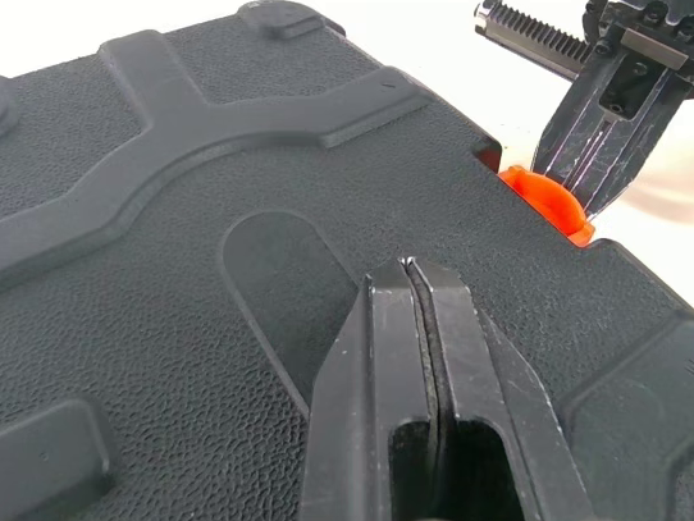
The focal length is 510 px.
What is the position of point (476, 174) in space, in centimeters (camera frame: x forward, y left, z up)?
(13.1, -3.4, 2.2)

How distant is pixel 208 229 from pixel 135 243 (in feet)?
0.053

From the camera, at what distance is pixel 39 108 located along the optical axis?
0.145m

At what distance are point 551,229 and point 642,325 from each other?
0.093 feet

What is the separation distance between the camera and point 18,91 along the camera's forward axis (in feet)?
0.491

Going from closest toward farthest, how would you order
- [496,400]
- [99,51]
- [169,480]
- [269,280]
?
[496,400] < [169,480] < [269,280] < [99,51]

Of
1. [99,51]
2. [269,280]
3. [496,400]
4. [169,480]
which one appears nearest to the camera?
[496,400]

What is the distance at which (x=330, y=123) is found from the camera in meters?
0.138

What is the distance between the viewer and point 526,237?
4.56 inches

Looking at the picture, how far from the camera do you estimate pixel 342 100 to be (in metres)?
0.145

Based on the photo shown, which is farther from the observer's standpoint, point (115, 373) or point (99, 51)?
point (99, 51)

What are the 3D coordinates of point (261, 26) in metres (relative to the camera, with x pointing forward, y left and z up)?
(0.166, 0.028, 0.078)

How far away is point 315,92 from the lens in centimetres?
14.8

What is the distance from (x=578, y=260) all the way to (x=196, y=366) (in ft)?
0.276

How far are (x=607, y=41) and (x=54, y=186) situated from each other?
5.98 inches

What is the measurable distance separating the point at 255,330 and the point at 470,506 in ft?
0.177

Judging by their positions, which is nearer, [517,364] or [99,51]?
[517,364]

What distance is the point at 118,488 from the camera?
0.084 m

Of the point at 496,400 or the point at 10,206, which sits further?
the point at 10,206

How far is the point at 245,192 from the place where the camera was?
12.5 centimetres

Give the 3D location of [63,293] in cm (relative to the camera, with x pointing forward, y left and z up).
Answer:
(10.6, 5.8, -0.7)

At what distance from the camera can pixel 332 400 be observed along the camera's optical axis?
64mm
